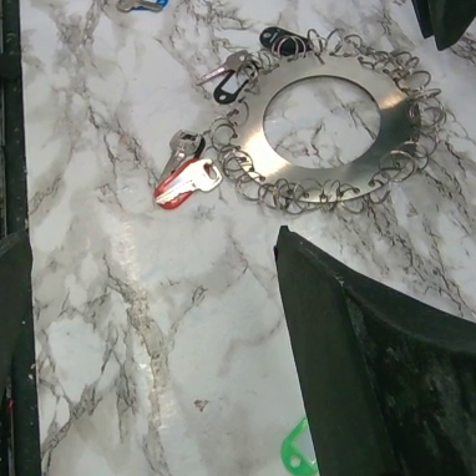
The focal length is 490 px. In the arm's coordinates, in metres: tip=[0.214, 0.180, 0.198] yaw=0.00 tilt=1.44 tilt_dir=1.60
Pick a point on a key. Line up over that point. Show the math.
Key: pixel (128, 1)
Where the gripper would land: (237, 367)
Error right in the image ≈ -0.083 m
Error up in the image ≈ 0.367 m
Image right, in the arm's axes = (cos(yaw), sin(yaw)) = (cos(0.00), sin(0.00)) = (1.000, 0.000)
Image up, in the arm's axes = (-sin(yaw), cos(yaw)) = (0.000, 1.000)
Move = error right × image right + error up × image up = -0.083 × (1.000, 0.000) + 0.367 × (0.000, 1.000) = (-0.083, 0.367) m
New position = tip + move = (0.214, 0.180) + (-0.083, 0.367) = (0.131, 0.547) m
Length of the move = √((-0.083)² + 0.367²) = 0.376 m
Lined up before moving (within 0.02 m)? 0.376 ≥ 0.02, so no
